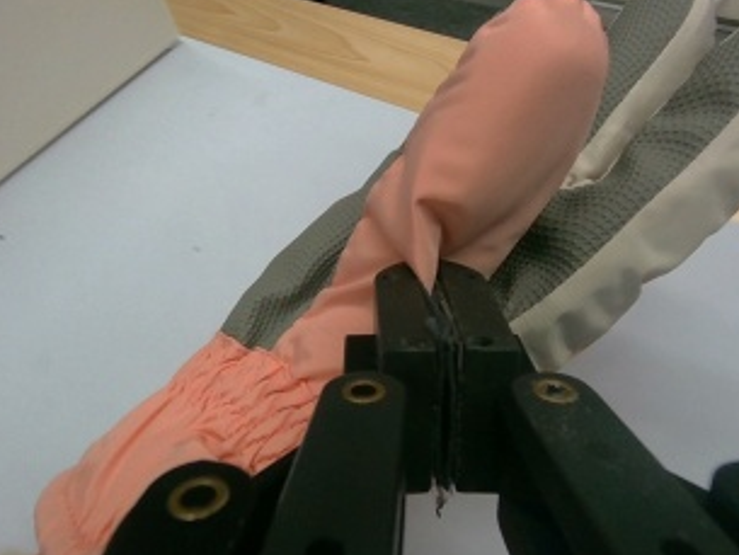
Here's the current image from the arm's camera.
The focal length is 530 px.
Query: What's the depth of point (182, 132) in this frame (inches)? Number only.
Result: 12.1
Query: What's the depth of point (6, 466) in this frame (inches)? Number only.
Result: 8.2
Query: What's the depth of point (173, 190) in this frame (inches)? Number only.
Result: 11.1
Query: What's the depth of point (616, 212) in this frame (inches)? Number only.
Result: 4.2
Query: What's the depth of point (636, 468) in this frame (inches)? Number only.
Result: 2.2
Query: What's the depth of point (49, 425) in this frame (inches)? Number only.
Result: 8.5
